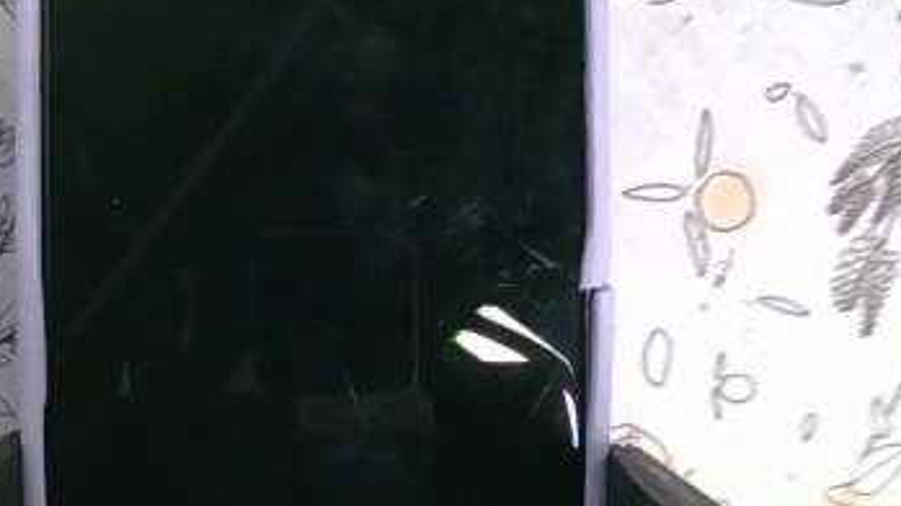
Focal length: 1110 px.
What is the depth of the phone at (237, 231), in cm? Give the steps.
Physical size: about 6.9 cm
Opposite edges: (45, 231), (582, 231)
Size in pixels = 582 - 45 = 537 px
Distance = focal length * physical size / size in pixels = 1110 * 6.9 / 537 = 14.3 cm
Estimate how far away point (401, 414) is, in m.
0.144
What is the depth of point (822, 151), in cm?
16.9
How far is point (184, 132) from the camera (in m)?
0.141
